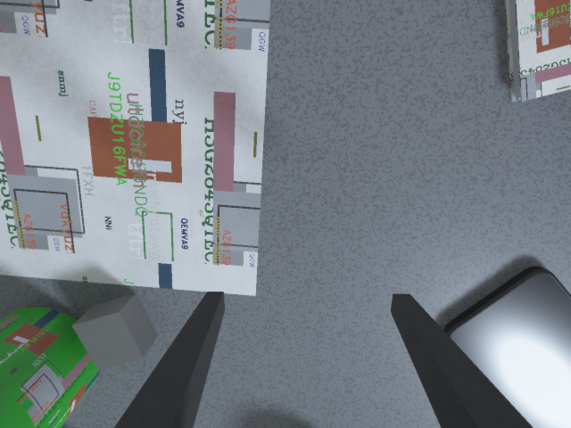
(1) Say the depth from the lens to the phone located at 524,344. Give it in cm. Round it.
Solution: about 21 centimeters
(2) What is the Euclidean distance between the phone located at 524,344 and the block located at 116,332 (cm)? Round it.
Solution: about 25 centimeters
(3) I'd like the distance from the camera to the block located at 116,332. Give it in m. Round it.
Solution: about 0.21 meters
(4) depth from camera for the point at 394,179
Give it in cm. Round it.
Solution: about 19 centimeters
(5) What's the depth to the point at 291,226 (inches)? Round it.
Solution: about 8 inches
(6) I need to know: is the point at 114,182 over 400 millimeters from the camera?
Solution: no
